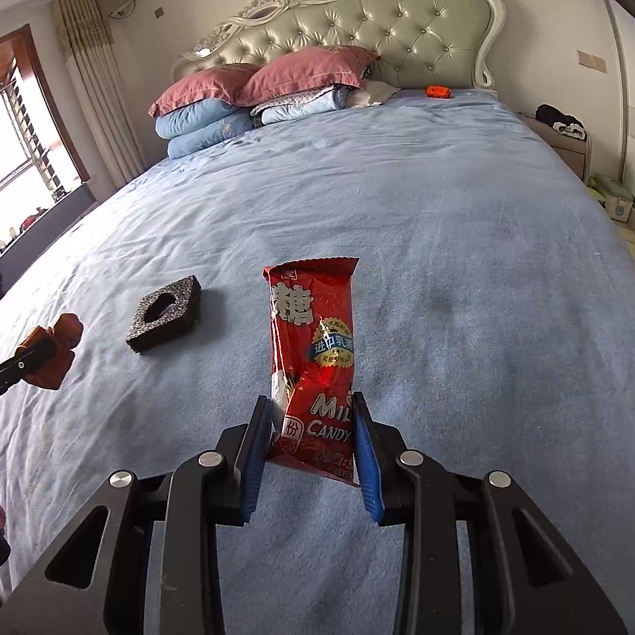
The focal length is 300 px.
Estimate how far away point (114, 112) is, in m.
1.36
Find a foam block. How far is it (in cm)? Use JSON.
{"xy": [167, 313], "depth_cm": 23.8}
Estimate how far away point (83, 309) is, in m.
0.36
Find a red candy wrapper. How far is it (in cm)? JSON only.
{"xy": [313, 332], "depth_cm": 12.2}
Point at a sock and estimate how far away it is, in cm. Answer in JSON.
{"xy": [64, 337], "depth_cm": 19.4}
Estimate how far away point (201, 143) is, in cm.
126.9
